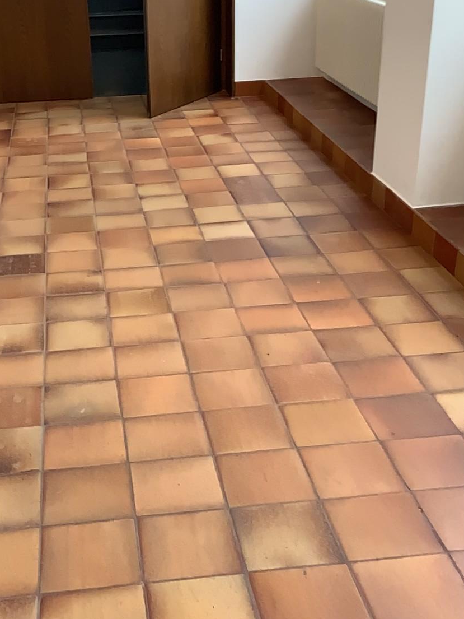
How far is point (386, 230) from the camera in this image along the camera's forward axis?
4285mm

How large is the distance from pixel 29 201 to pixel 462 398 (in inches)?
106

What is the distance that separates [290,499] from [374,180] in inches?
105

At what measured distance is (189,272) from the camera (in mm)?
3843

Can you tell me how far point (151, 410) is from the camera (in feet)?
9.24

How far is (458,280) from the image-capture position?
376 centimetres

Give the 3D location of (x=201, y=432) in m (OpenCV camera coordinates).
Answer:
(-0.09, 0.37, 2.72)

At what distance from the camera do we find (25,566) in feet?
7.05

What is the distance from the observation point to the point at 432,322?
3.40m

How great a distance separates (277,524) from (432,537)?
387mm

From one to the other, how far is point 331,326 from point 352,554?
1.28m

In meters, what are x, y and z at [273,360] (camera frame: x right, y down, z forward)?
(0.14, 0.18, 3.13)

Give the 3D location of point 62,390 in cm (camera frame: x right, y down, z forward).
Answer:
(-56, 27, 293)

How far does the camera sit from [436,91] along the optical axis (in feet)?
13.2

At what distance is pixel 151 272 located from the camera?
151 inches

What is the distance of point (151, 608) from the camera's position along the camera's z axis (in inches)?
80.0
